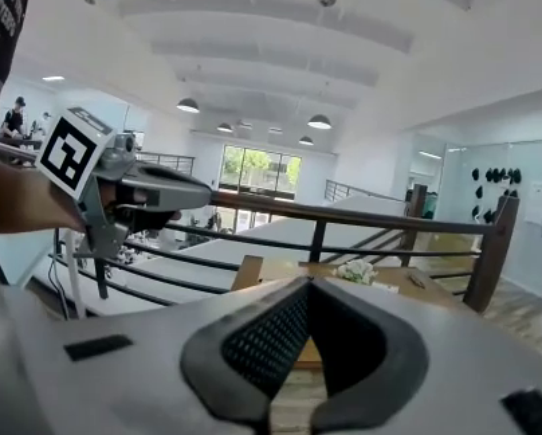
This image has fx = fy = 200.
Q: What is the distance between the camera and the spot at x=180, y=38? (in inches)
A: Approx. 131.3 in
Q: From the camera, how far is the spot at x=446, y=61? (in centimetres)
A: Approx. 144.2 cm
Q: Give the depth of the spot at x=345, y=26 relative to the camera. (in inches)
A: Approx. 85.8 in
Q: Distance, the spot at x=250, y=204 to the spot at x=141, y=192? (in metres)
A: Approx. 0.857 m
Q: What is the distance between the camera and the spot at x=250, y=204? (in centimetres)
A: Approx. 106.5 cm
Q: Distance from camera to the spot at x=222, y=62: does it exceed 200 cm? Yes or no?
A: Yes
